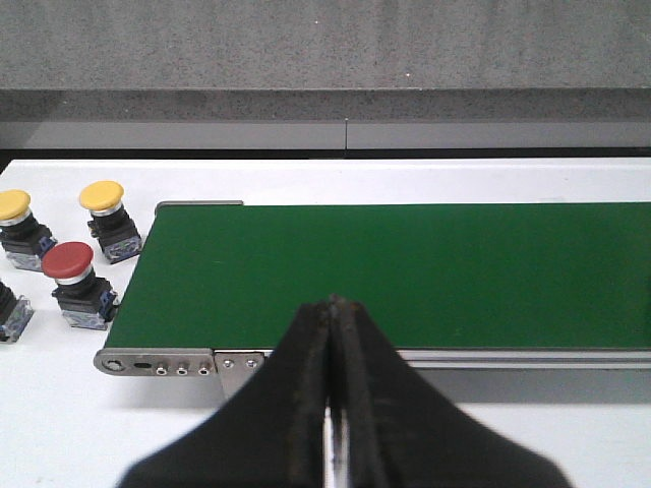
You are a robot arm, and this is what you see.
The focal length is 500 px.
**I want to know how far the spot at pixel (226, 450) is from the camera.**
6.1 cm

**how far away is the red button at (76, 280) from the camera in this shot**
39.4 cm

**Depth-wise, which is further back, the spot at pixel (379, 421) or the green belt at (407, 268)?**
the green belt at (407, 268)

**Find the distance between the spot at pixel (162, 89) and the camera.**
55.2 cm

